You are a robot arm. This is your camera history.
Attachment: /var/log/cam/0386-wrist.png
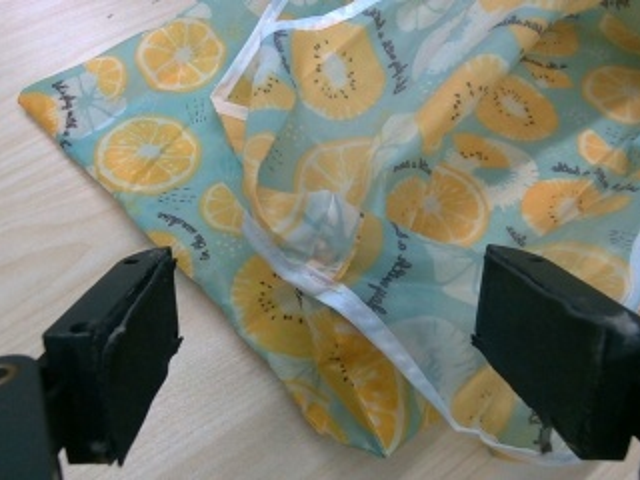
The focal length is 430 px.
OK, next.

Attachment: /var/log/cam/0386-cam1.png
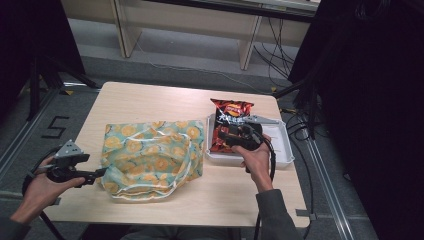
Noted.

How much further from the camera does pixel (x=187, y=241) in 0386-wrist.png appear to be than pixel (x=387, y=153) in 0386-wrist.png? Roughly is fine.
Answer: 0.04 m
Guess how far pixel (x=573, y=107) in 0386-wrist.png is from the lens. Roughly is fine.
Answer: 0.25 m
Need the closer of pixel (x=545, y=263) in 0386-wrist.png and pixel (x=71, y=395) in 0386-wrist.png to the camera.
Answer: pixel (x=71, y=395) in 0386-wrist.png
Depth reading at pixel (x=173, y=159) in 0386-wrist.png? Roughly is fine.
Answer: 0.21 m
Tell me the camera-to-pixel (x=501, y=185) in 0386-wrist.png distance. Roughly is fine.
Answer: 0.22 m
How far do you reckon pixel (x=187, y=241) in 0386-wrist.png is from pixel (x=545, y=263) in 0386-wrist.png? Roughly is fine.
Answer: 0.14 m
